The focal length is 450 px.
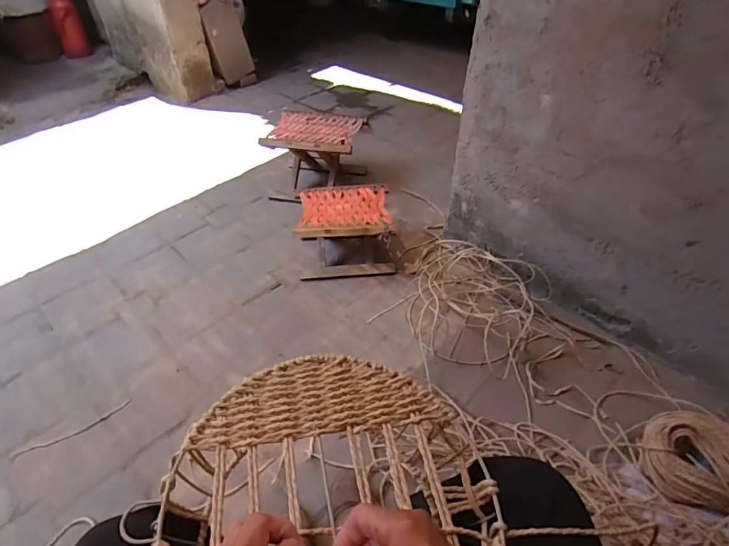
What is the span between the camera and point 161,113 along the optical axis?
240.8 cm

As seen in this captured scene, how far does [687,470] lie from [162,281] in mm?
1359

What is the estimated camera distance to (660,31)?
81.7 cm

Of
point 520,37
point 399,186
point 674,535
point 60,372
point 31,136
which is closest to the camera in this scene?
point 674,535

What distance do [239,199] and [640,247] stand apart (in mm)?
1281

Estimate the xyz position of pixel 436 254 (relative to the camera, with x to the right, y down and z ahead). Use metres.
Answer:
(0.223, -0.057, 1.425)

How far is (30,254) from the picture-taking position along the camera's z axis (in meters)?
1.634

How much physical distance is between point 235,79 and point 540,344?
2.262 m

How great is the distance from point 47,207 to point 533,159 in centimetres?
196.7

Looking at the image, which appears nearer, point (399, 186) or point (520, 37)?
point (520, 37)

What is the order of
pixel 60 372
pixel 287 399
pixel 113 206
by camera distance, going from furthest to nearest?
pixel 113 206 → pixel 60 372 → pixel 287 399

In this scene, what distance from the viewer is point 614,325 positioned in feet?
4.024

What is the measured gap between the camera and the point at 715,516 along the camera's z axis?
34.07 inches

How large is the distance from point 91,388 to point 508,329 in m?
1.073

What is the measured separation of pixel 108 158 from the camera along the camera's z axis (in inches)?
84.52

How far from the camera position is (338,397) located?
1.446 ft

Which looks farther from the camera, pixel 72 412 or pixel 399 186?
pixel 399 186

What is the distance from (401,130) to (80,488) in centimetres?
189.7

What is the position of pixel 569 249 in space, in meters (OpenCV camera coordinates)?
(0.526, -0.062, 1.198)

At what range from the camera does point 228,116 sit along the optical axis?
2.331 meters

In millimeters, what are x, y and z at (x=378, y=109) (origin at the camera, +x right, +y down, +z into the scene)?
(69, -854, 2360)

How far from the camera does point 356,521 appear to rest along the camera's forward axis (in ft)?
1.120

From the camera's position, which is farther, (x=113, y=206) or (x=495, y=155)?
(x=113, y=206)
